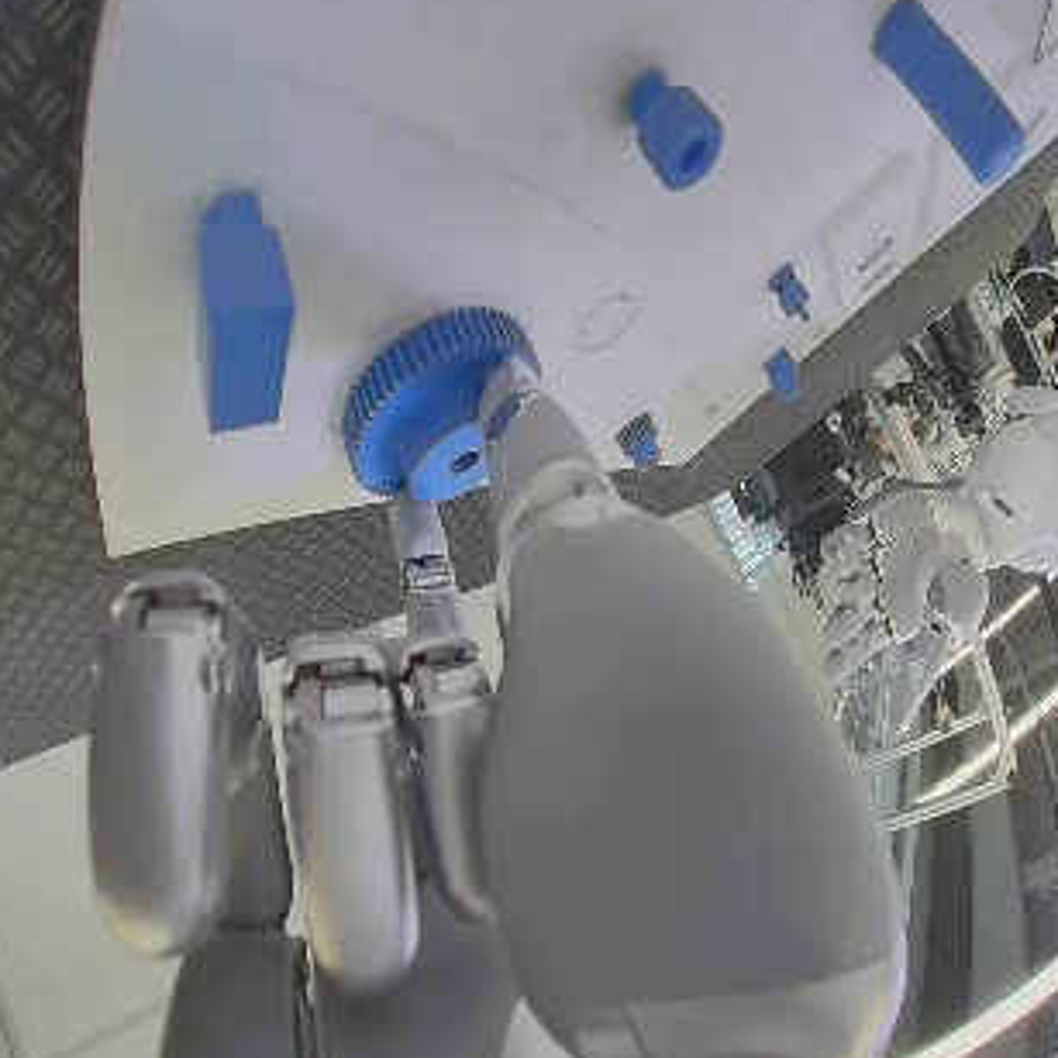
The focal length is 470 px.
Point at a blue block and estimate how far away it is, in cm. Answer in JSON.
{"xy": [246, 298], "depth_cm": 5.0}
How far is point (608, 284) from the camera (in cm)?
13.4
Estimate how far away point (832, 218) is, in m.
0.155
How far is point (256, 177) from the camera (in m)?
0.055
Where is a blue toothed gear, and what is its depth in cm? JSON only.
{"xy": [411, 411], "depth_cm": 11.8}
